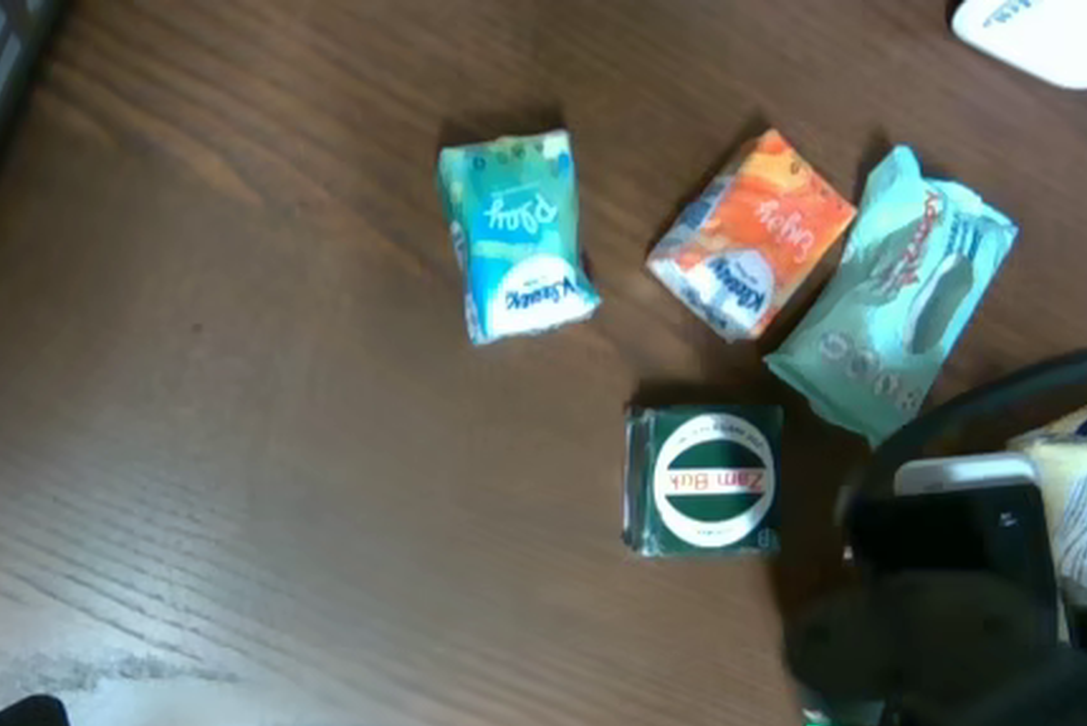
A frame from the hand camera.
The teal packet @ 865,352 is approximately 2 inches in width.
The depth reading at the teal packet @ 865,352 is 13 inches.
